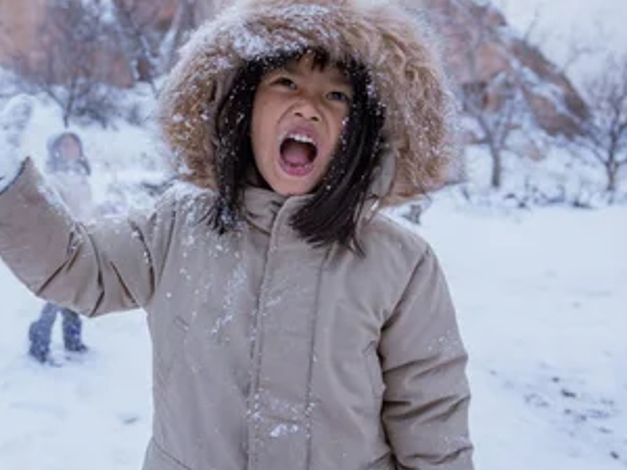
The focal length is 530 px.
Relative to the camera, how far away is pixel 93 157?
37.7 ft

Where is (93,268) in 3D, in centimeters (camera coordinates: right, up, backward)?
(-52, -8, -120)

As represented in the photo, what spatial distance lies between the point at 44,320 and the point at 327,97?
2.88 metres

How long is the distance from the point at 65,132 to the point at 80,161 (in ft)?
0.85

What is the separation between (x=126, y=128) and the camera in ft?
56.6

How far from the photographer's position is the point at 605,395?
154 inches

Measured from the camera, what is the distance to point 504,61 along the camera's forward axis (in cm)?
2806

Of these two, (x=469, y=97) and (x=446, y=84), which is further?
(x=469, y=97)

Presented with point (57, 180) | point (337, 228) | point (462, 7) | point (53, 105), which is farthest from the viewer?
point (462, 7)

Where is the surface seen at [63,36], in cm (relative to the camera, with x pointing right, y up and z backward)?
(-970, 772, -1872)

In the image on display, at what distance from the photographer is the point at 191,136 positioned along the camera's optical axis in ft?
4.78

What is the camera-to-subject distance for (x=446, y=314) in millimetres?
1366

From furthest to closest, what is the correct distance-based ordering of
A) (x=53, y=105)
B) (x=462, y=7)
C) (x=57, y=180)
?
(x=462, y=7), (x=53, y=105), (x=57, y=180)

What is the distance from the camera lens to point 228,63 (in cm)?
140

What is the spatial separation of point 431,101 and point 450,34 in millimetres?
23721

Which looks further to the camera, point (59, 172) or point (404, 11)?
point (59, 172)

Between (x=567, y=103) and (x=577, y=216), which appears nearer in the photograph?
(x=577, y=216)

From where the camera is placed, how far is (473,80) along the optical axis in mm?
18290

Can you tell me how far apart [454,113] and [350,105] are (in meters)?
0.32

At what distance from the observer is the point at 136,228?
1338 mm

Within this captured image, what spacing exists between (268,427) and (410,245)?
1.79ft

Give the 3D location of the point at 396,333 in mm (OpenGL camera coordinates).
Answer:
(182, -219, -1315)

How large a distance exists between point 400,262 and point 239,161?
479 millimetres
